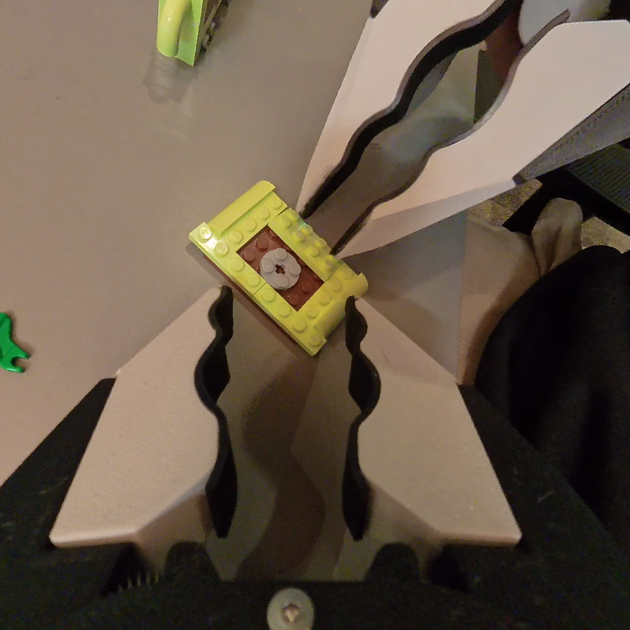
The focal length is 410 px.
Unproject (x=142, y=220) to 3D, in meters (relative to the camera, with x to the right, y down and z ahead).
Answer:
(-0.064, -0.034, 0.149)

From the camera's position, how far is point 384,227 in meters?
0.14

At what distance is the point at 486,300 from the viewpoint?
0.23m

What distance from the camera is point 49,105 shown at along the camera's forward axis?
0.15 m

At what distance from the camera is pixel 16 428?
114mm

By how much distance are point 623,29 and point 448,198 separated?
5.6 cm

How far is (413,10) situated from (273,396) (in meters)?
0.13

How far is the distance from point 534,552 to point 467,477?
0.57 inches

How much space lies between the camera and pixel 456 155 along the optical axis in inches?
5.12

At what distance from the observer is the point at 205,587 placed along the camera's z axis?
0.164ft

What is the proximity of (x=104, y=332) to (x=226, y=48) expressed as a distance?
0.14 metres

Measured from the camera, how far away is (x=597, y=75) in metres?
0.12

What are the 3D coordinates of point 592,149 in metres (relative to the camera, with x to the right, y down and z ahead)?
(0.077, -0.045, 0.120)

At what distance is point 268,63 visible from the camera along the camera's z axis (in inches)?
7.73

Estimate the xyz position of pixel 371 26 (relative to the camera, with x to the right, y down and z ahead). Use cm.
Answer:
(1.7, -8.7, 13.0)

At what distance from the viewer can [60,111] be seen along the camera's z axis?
15.0 centimetres
